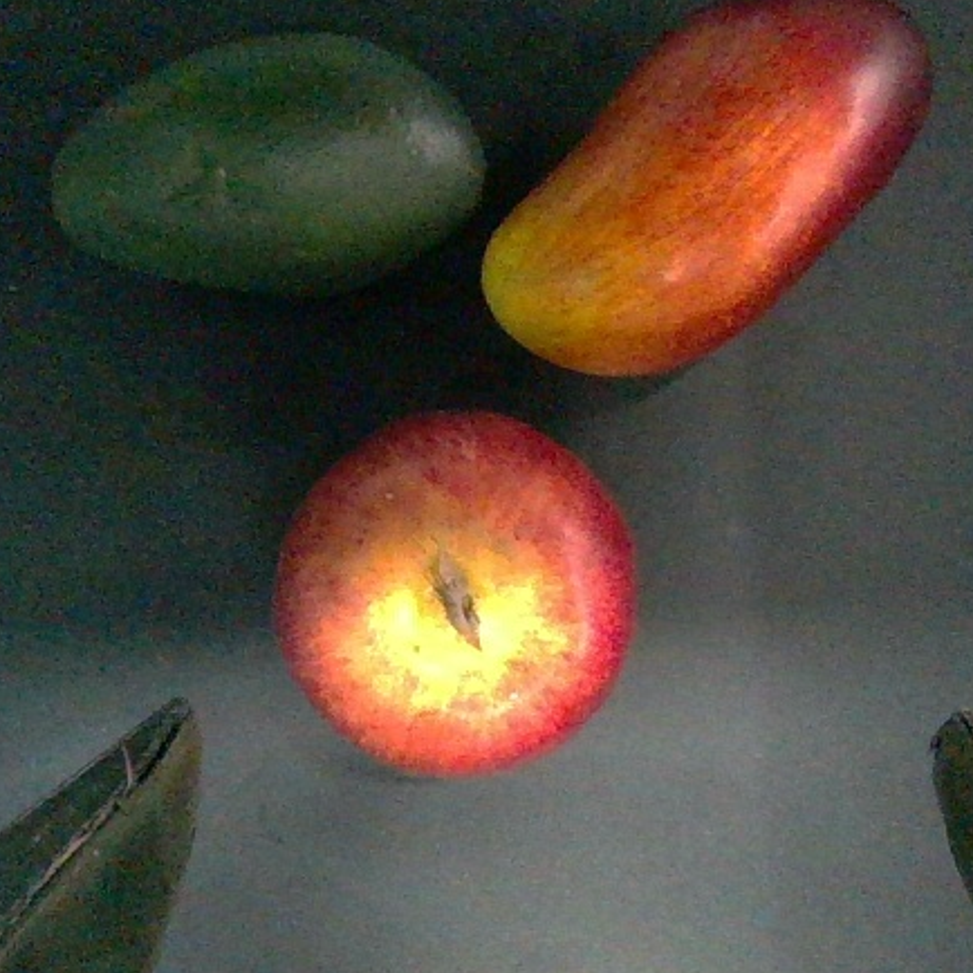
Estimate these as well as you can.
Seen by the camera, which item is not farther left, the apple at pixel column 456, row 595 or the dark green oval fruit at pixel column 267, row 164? the apple
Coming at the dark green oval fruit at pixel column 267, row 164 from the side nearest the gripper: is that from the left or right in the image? right
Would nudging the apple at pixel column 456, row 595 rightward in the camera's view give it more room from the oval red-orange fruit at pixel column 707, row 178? no
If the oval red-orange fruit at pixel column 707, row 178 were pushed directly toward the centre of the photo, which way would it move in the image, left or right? left
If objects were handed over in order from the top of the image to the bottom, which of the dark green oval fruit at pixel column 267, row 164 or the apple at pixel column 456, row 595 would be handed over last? the apple
